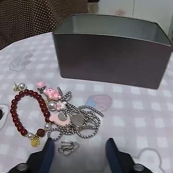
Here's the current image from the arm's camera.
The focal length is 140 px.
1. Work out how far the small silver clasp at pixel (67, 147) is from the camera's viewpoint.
12.8 cm
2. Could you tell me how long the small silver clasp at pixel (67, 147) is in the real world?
1.9 cm
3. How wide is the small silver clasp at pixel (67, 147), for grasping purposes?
1.3 cm
